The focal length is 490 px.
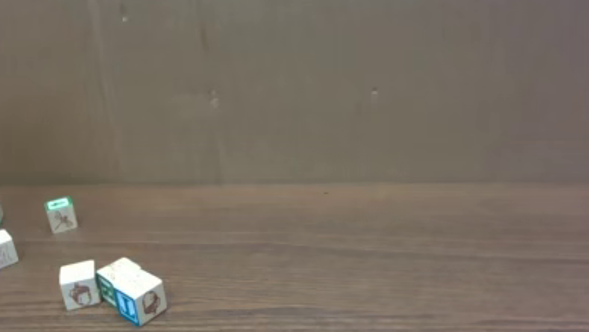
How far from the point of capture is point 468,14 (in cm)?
55.3

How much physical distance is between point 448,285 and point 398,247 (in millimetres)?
69

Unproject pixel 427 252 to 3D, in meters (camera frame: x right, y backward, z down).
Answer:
(0.122, -0.479, 0.081)

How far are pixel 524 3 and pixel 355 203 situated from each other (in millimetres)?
262

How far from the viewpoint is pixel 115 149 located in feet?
2.14

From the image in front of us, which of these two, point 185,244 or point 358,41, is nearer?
point 185,244

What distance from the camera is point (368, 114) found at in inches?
23.71

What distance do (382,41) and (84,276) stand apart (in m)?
0.40

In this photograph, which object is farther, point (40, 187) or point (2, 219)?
point (40, 187)

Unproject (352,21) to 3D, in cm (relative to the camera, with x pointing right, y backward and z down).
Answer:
(6.0, -56.6, -15.7)

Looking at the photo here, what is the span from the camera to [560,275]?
440 millimetres

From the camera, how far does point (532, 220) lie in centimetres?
53.0

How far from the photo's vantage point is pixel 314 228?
527 mm

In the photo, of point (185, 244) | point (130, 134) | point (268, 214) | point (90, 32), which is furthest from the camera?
point (130, 134)

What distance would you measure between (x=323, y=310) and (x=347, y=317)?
21 millimetres

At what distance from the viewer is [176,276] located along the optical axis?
449 millimetres

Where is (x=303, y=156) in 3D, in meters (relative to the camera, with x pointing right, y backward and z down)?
(0.009, -0.629, -0.011)

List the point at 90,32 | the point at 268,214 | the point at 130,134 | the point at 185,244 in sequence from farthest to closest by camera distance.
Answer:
1. the point at 130,134
2. the point at 90,32
3. the point at 268,214
4. the point at 185,244

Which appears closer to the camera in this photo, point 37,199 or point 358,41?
point 358,41

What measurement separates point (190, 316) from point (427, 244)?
0.24 meters

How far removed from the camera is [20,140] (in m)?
0.67

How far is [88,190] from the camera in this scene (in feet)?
2.13

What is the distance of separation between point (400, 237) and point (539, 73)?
0.23 m
